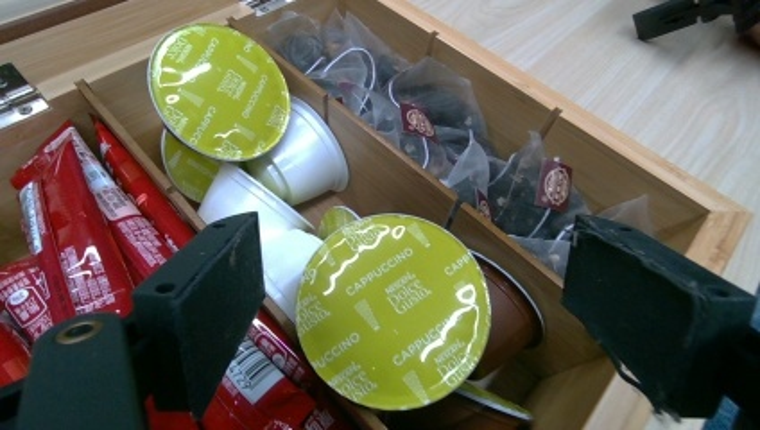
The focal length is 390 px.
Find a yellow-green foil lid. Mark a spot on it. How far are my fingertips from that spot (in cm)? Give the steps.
Where the fingertips would meet: pixel (413, 241), depth ≈ 11.4 cm
Yellow-green foil lid: pixel (395, 305), depth ≈ 10.5 cm
Ahead = object depth − fingertip depth = 10.5 − 11.4 = -0.9 cm
Right of the fingertips ≈ -0.6 cm
Down from the fingertips ≈ 1.7 cm
Straight-line distance = √(ahead² + right² + down²) = √((-0.9)² + (-0.6)² + 1.7²) = 2.0 cm
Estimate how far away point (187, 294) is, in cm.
6.1
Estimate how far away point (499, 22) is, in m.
0.334
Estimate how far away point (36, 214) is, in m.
0.117
